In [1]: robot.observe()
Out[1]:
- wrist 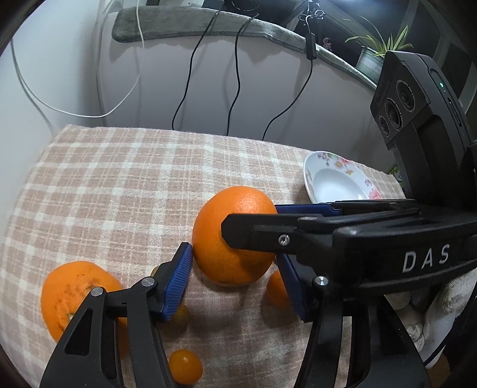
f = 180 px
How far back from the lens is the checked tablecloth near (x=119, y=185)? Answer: ~16.5 centimetres
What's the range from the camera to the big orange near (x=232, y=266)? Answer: ~10.3 centimetres
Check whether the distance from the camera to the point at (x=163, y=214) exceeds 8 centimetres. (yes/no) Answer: yes
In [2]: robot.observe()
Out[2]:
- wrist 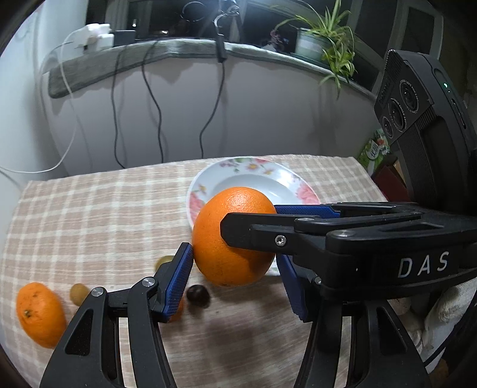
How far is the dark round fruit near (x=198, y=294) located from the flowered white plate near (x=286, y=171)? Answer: ~21.0 centimetres
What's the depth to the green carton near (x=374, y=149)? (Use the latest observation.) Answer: ~64.1 centimetres
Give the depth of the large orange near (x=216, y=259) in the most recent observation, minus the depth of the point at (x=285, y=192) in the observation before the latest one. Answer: -12.1 centimetres
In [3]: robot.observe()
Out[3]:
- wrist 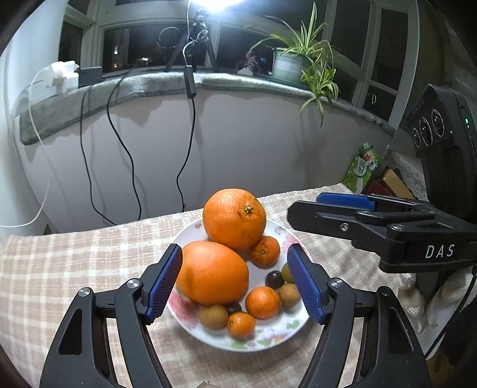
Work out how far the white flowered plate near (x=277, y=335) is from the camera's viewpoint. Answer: ~13.6 centimetres
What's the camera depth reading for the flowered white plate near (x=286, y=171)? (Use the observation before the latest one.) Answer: ~27.2 centimetres
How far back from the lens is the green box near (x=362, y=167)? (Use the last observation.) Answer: ~66.8 centimetres
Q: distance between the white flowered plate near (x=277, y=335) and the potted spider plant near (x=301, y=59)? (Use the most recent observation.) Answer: ~58.5 centimetres
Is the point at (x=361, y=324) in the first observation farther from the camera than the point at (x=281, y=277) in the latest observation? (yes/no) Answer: no
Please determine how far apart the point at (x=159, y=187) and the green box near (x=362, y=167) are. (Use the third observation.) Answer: ~80.3 centimetres
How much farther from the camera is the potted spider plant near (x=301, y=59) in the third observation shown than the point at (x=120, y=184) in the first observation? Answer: 21.1 centimetres
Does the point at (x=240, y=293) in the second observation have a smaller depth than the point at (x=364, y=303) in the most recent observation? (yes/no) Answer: no
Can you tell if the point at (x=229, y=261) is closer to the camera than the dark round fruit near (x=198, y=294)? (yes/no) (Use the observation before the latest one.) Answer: yes
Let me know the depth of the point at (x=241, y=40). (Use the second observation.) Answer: ~80.1 centimetres
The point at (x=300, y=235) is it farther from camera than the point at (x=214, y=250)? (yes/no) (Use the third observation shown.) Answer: yes
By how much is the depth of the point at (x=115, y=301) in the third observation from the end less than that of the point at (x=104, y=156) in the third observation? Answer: 26.2 centimetres
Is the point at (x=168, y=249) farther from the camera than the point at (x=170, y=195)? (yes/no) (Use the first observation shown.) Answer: no
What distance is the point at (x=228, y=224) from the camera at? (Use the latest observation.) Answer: ~18.4 centimetres
